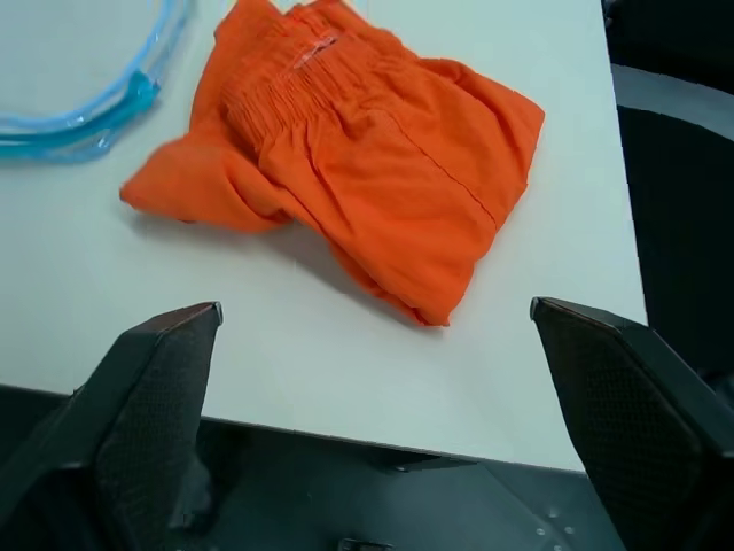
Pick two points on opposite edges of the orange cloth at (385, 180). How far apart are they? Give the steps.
Physical span ≈ 20.4 cm
Opposite edges: (199, 84), (494, 237)
Apparent span = √((494 − 199)² + (237 − 84)²) = 332 px
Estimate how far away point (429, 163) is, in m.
0.251
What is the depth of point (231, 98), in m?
0.259
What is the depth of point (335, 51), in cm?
28.0
